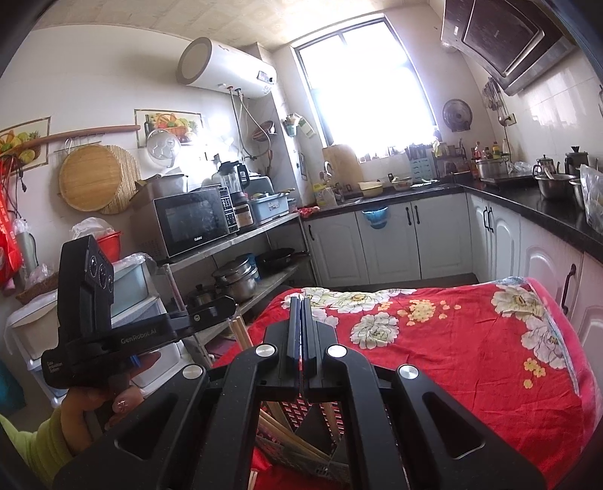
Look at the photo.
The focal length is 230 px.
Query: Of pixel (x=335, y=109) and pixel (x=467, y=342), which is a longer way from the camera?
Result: Pixel (x=335, y=109).
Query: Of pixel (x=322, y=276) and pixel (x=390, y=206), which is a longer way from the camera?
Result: Pixel (x=322, y=276).
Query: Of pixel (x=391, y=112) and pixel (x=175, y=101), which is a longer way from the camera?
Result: Pixel (x=391, y=112).
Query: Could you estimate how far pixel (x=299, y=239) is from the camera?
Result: About 1.86 metres.
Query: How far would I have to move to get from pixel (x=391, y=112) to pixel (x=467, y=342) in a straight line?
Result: About 2.15 metres.
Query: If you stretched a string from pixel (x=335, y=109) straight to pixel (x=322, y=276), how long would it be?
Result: About 1.66 metres.
